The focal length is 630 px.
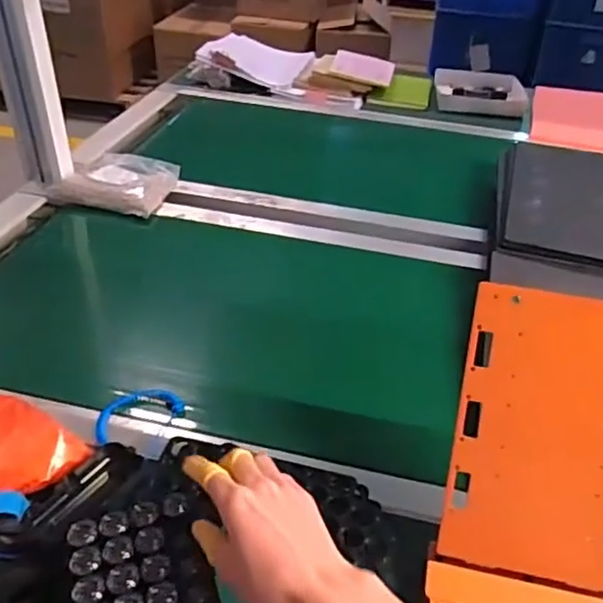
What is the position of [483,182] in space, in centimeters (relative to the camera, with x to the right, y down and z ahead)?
(37.3, -24.4, 125.4)

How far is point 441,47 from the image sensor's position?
2386 millimetres

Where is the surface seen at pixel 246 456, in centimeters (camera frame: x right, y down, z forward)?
(-4.2, 12.0, 49.5)

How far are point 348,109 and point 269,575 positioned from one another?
3.777 feet

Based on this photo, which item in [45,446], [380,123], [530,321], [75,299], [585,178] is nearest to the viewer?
[530,321]

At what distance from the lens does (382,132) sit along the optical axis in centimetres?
138.4

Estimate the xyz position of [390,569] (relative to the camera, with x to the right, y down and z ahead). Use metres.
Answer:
(0.077, 0.228, 0.542)

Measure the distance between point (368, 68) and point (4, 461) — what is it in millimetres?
1202

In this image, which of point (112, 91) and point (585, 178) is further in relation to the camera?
point (112, 91)

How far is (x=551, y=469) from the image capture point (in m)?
0.52

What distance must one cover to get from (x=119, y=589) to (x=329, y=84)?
118.5cm

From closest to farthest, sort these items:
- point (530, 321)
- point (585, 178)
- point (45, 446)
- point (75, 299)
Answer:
point (530, 321) → point (45, 446) → point (585, 178) → point (75, 299)

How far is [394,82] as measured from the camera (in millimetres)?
1423

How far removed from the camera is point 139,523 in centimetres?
51.0

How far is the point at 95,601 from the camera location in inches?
18.21

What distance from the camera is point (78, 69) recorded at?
2586 millimetres

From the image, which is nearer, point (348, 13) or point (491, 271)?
point (491, 271)

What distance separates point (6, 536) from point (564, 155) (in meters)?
0.92

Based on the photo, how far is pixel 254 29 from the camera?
2.67 meters

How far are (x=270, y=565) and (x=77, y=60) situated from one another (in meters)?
2.62

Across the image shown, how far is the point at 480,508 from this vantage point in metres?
0.53

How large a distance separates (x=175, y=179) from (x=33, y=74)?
0.26 m

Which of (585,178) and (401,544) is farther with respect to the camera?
(585,178)
